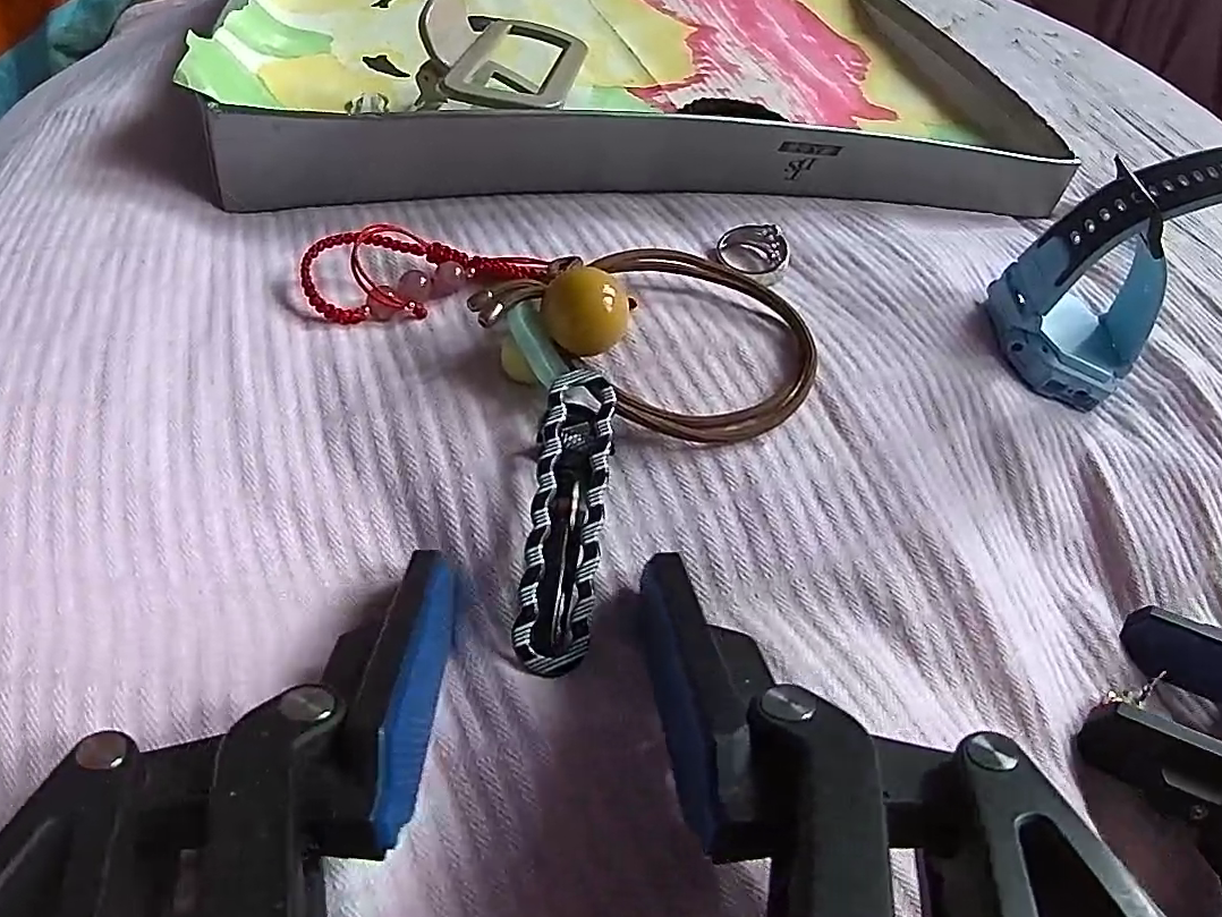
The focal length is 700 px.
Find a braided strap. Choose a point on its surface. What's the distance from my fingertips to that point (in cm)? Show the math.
Where the fingertips would meet: at (544, 580), depth ≈ 13.1 cm
Braided strap: at (559, 571), depth ≈ 11.0 cm
Ahead = object depth - fingertip depth = 11.0 - 13.1 = -2.1 cm
Right of the fingertips ≈ 0.2 cm
Down from the fingertips ≈ -0.7 cm
Total distance = √(ahead² + right² + down²) = √((-2.1)² + 0.2² + (-0.7)²) = 2.2 cm
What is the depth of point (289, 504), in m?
0.109
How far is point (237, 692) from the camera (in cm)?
8.3
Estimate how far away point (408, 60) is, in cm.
25.0
